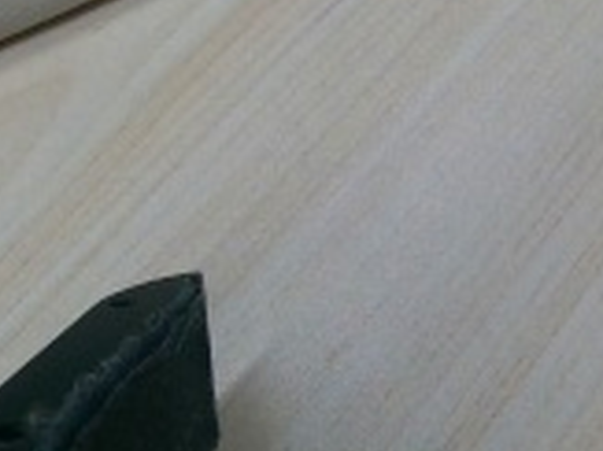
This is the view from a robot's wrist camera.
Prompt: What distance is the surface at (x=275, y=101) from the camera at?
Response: The depth is 136 millimetres.

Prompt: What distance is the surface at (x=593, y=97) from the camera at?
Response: The depth is 127 millimetres.

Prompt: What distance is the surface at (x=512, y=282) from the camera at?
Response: The depth is 113 millimetres.

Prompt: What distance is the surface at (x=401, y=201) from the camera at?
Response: The depth is 123 millimetres.

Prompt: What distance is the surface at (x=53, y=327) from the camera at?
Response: The depth is 121 millimetres.

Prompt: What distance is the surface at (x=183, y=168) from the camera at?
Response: The depth is 132 millimetres.

